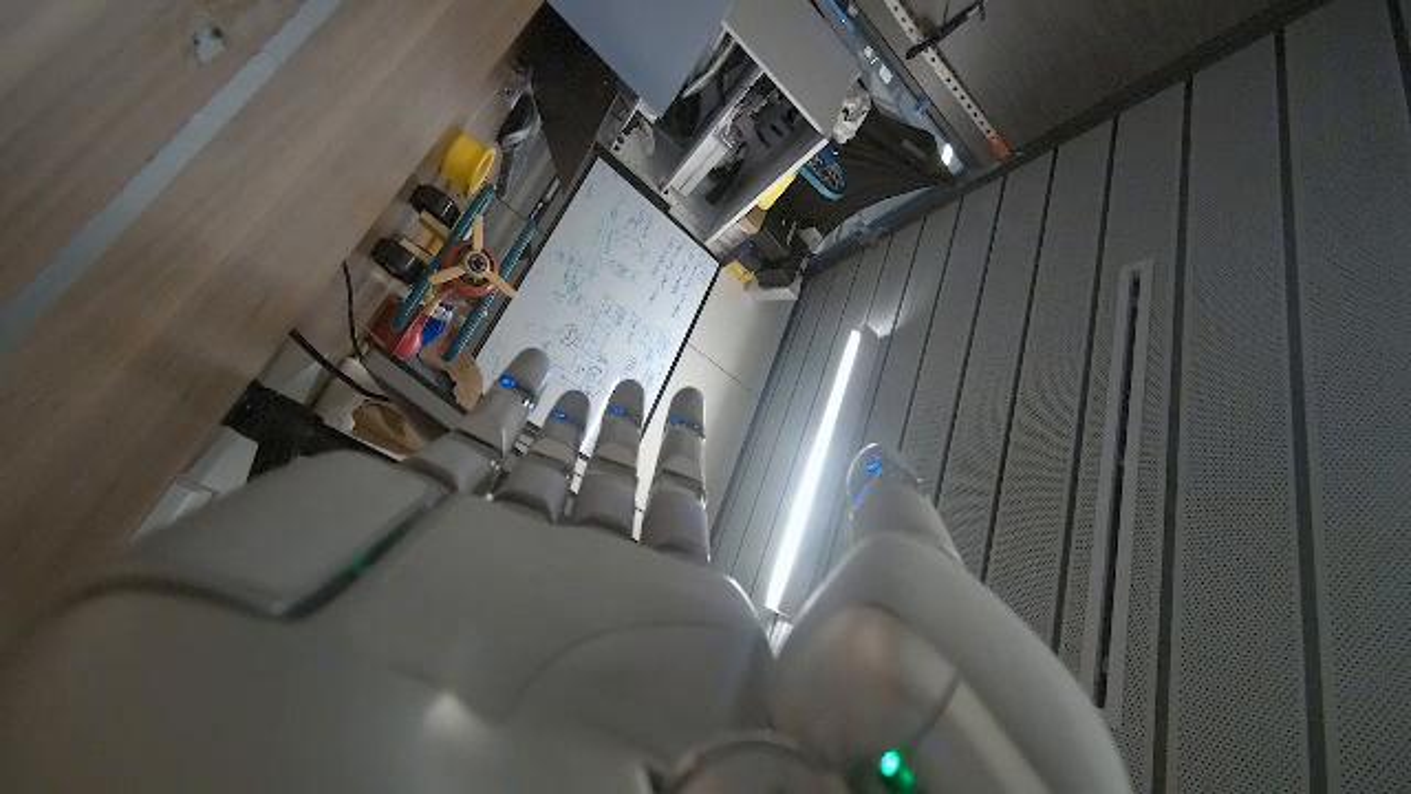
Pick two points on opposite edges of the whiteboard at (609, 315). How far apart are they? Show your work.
Actual span ≈ 71.6 cm
Edges: (531, 269), (675, 355)
Span in pixels = √((675 − 531)² + (355 − 269)²) = 168 px
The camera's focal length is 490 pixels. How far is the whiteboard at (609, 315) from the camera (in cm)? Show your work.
Depth = focal length × actual span ÷ span in pixels = 490 × 71.6 ÷ 168 = 208.8 cm
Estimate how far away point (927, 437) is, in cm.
180.5
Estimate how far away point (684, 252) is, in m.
2.348
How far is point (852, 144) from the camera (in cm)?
211.8
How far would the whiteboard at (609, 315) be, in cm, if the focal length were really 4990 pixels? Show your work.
Depth = focal length × actual span ÷ span in pixels = 4990 × 71.6 ÷ 168 = 2126.7 cm
